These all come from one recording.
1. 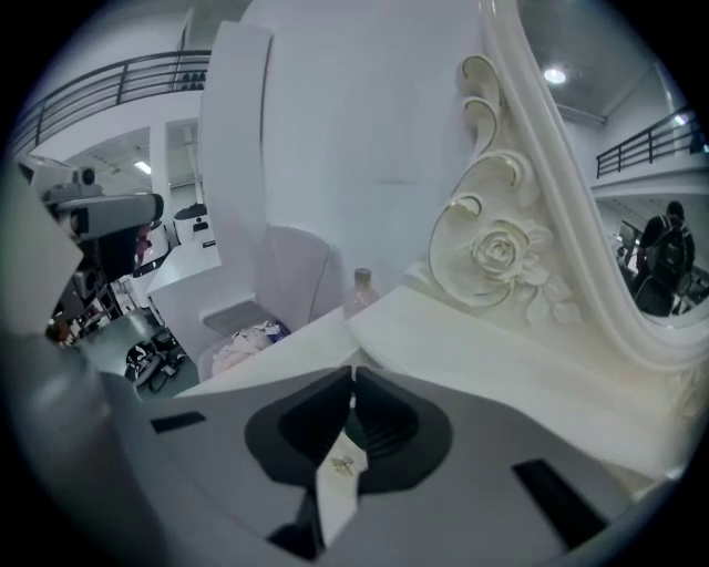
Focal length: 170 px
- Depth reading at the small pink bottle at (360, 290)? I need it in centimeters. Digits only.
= 30.3
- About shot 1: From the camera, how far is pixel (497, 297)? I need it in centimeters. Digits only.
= 16.4
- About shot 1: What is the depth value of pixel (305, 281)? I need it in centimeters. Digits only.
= 45.7
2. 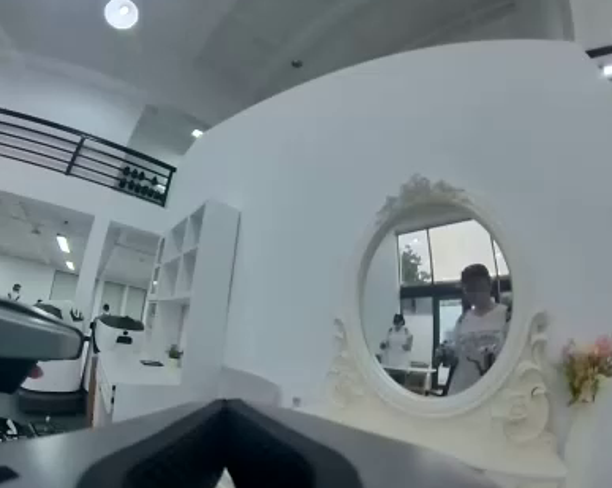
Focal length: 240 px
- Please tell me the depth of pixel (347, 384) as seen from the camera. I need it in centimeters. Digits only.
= 70.8
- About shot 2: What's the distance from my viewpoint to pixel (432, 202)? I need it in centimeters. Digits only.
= 77.8
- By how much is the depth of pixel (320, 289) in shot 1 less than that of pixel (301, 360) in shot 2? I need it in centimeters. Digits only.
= 49.0
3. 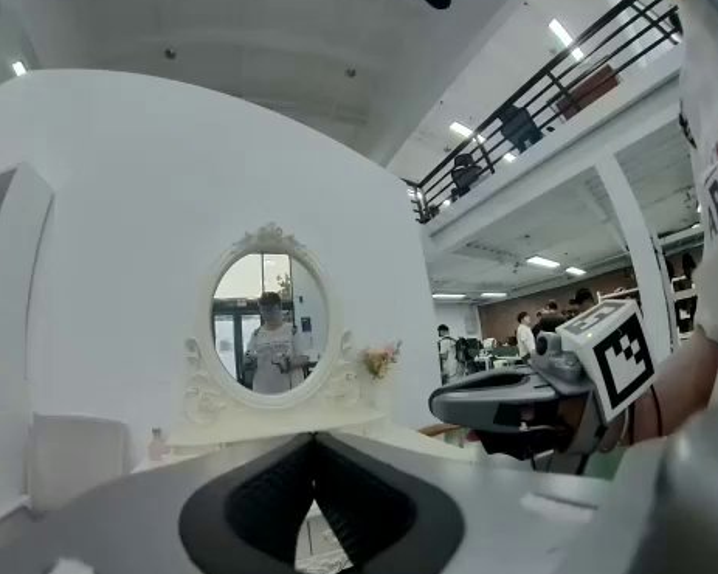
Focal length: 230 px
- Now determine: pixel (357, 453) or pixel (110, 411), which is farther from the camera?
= pixel (110, 411)
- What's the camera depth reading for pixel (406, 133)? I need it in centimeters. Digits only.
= 373.4
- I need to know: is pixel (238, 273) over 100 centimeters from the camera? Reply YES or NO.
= NO.
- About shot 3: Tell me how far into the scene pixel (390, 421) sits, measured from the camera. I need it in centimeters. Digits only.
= 80.4
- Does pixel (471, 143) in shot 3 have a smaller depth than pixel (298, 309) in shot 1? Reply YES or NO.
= NO.
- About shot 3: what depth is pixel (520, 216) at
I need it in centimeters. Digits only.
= 292.3
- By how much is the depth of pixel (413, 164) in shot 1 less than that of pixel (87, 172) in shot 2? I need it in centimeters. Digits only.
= 223.7
